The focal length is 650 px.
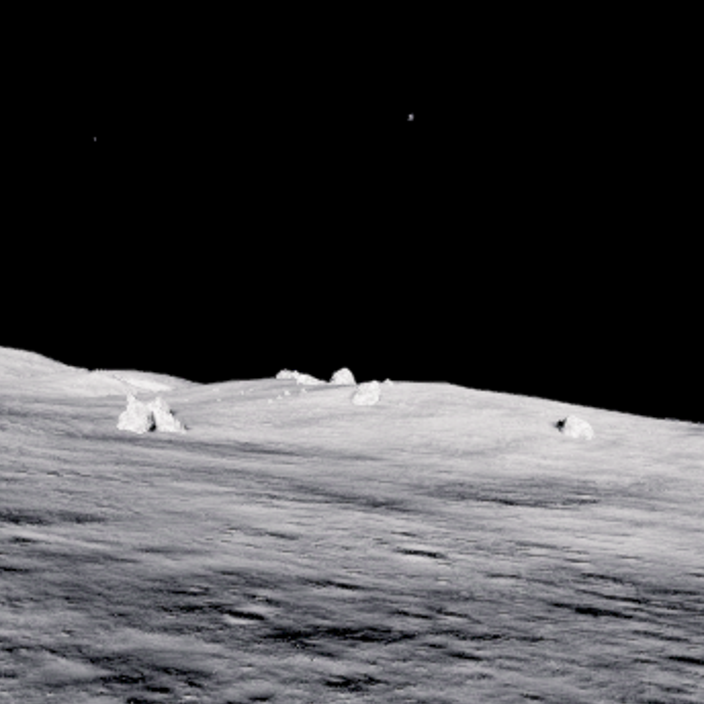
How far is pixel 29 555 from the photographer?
15.4m

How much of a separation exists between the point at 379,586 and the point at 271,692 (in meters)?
7.02

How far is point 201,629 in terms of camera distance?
453 inches

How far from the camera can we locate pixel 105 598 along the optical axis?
41.7 feet

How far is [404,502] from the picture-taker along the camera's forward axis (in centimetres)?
3156

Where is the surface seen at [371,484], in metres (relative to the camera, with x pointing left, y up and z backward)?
(-1.16, -7.85, -37.82)

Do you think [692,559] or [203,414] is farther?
[203,414]

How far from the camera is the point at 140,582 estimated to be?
14.1m

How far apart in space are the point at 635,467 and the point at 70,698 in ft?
188

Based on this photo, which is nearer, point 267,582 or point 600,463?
point 267,582

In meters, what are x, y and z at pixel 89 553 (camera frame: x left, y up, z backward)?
(6.46, -5.06, -16.21)

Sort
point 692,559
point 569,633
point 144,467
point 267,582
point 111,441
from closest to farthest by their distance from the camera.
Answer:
point 569,633
point 267,582
point 692,559
point 144,467
point 111,441

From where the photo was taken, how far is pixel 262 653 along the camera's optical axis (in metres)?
10.6

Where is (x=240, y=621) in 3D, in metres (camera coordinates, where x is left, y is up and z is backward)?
(2.06, -5.07, -12.17)

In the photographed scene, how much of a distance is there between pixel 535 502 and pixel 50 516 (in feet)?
83.7

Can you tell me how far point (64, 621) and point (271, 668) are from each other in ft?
12.7

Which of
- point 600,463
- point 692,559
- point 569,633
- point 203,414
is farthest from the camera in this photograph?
point 203,414

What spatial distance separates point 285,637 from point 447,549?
11018mm

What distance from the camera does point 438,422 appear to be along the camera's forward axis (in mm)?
70620

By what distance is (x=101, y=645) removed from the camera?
10.3 meters

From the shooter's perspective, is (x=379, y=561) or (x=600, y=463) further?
(x=600, y=463)

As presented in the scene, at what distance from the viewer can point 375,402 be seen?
7774 centimetres

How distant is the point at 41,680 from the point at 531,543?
19.1m
